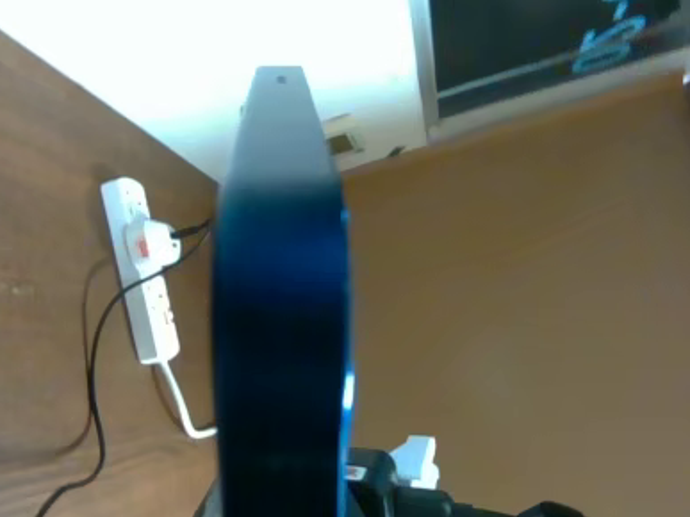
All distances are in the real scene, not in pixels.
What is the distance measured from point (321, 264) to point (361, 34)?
0.669 metres

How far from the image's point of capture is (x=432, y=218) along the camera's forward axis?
99.5 centimetres

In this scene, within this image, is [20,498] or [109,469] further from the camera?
[109,469]

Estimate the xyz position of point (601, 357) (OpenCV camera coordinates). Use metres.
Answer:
(0.384, 0.150, 0.907)

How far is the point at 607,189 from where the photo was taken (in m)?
0.951

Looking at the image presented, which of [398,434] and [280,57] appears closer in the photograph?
[280,57]

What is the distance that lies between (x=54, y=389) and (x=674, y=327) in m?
0.847

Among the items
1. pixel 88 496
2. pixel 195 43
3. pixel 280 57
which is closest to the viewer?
pixel 88 496

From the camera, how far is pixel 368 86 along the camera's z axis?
0.785 metres

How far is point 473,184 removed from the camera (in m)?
0.993

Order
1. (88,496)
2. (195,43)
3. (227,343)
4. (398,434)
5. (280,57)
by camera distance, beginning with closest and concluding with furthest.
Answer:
(227,343), (88,496), (195,43), (280,57), (398,434)

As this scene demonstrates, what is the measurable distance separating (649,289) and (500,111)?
1.226ft

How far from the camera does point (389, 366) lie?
962 millimetres

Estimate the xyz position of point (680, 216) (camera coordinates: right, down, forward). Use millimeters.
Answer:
(499, -61, 921)

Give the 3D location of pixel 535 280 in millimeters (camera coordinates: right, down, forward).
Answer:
(297, 36, 946)

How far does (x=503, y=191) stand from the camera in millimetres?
981

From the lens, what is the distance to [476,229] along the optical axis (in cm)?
97.9

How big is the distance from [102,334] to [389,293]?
0.544 meters

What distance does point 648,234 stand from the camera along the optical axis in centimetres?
92.6

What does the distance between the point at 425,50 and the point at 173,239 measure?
418mm

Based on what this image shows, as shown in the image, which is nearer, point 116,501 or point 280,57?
point 116,501

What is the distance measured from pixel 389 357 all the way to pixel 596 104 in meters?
0.526

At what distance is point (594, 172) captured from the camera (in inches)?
37.78
